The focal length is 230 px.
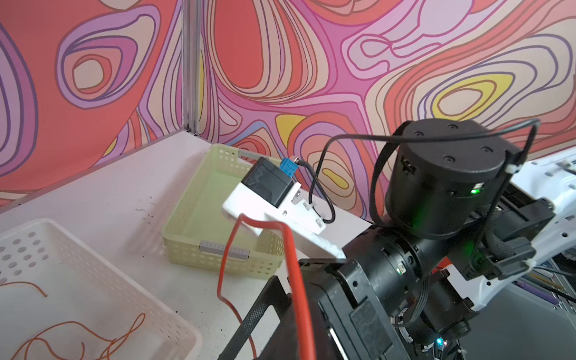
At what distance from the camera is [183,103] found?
2.545ft

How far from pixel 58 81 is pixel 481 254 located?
0.699m

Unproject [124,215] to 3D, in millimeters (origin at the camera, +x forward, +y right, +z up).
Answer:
(488, -326, -67)

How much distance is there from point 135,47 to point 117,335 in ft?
1.836

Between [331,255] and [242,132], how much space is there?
2.154 feet

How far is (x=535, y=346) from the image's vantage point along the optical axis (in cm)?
48.0

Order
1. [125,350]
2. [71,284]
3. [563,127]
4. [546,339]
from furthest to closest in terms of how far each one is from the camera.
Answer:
[546,339] > [563,127] > [71,284] > [125,350]

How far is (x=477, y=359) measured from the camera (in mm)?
428

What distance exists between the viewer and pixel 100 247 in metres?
0.428

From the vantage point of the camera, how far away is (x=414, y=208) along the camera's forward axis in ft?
0.501

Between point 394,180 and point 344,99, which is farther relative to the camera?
point 344,99

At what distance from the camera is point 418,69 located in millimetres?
503

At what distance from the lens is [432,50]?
47.8cm

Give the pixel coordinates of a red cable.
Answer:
[298,303]

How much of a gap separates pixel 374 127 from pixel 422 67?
160mm

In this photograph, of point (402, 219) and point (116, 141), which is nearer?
point (402, 219)

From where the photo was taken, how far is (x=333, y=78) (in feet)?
1.911

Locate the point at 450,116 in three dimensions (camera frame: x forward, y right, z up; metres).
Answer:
(0.519, 0.380, 0.138)
